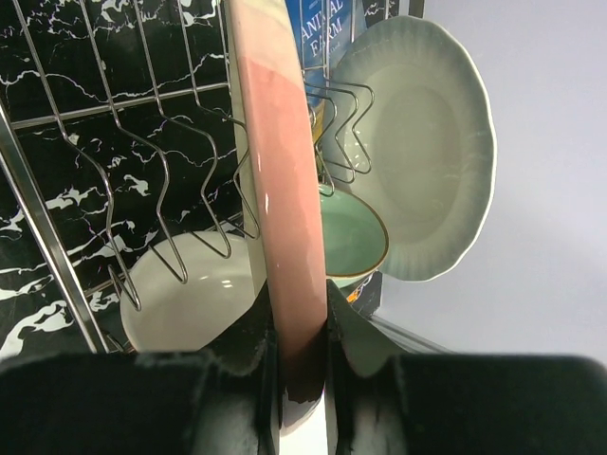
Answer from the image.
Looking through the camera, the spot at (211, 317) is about 261 millimetres away.
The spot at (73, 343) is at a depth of 265 millimetres.
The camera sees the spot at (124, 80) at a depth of 240 millimetres.
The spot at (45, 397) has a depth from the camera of 31 millimetres.
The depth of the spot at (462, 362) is 33 millimetres.
